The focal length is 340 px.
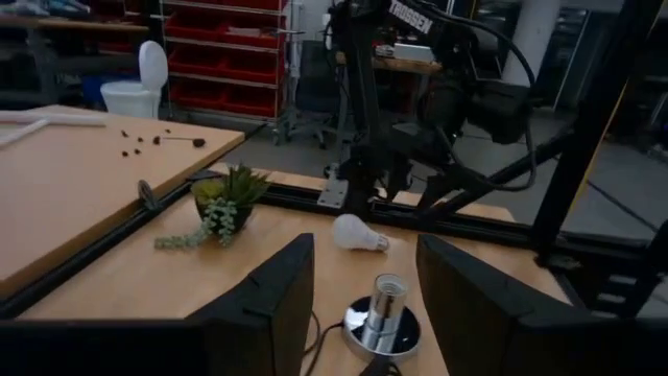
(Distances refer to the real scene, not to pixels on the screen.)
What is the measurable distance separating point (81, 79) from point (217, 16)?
4.228ft

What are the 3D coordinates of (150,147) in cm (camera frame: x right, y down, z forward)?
(-51.3, -11.8, 92.9)

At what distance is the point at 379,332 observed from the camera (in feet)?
1.300

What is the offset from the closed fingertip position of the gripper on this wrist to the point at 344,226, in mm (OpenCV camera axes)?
(4, 42, 471)

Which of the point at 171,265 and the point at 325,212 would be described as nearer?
the point at 171,265

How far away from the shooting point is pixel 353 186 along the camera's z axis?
2.232 ft

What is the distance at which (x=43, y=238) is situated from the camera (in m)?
0.511

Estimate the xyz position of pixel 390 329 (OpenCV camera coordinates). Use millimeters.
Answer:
(64, 163, 396)

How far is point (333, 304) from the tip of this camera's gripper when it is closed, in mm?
388

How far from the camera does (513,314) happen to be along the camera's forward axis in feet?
0.195

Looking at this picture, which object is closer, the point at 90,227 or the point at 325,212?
the point at 90,227

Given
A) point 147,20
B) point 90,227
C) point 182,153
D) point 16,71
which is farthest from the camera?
point 147,20

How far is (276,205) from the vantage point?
0.711 m

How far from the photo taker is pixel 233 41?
10.357 ft

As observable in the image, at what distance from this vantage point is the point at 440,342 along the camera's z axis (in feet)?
0.294

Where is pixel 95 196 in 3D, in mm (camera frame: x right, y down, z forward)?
(-464, 13, 645)

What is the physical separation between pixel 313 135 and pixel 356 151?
126.49 inches

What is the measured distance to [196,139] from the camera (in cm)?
102.3

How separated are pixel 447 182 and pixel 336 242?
0.702 ft

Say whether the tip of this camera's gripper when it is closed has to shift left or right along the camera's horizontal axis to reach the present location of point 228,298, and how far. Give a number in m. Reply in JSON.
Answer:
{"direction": "left", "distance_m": 0.031}

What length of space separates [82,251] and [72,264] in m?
0.027

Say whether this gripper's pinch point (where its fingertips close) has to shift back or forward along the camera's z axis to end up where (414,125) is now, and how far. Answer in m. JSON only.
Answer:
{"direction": "forward", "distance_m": 0.407}

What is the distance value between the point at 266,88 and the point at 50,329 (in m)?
3.560

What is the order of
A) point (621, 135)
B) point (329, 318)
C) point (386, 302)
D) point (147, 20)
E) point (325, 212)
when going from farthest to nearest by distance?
point (621, 135)
point (147, 20)
point (325, 212)
point (329, 318)
point (386, 302)

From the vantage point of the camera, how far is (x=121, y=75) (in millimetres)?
2919

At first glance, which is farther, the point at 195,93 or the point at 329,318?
the point at 195,93

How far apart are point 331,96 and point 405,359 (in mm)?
3281
